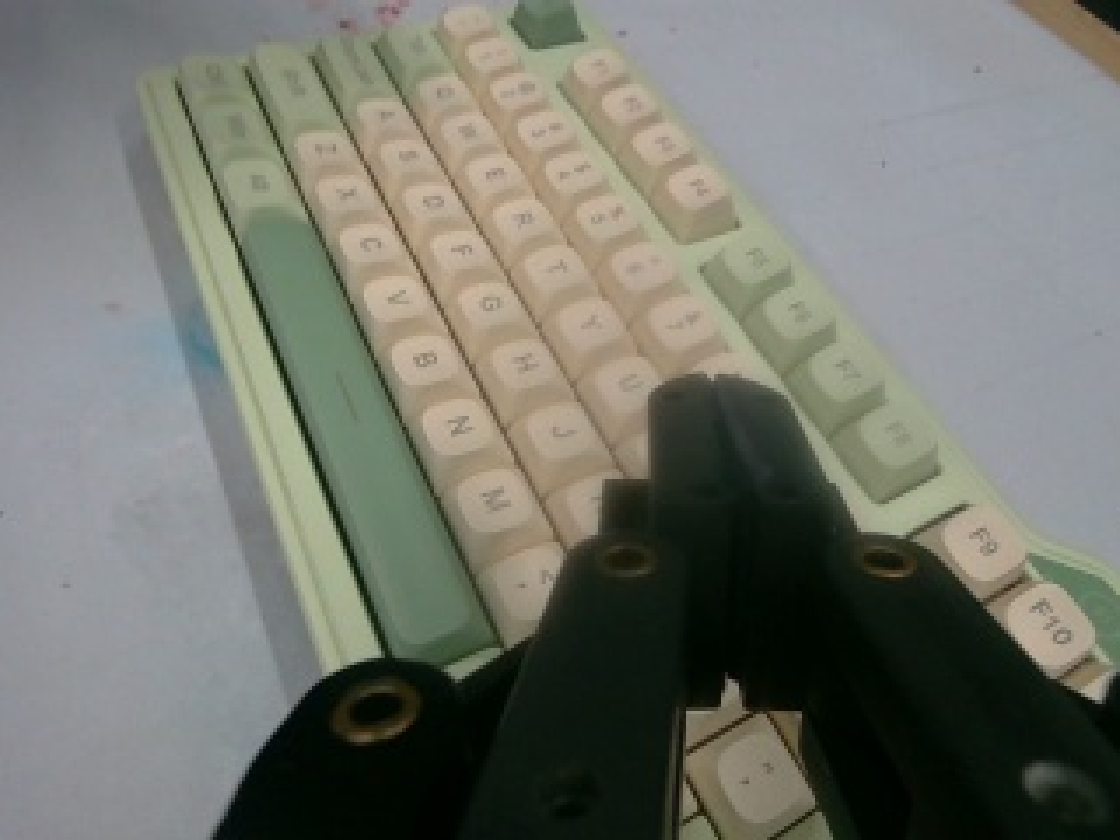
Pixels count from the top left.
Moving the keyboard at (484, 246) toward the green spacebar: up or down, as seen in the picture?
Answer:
down
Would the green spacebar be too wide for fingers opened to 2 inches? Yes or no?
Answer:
no
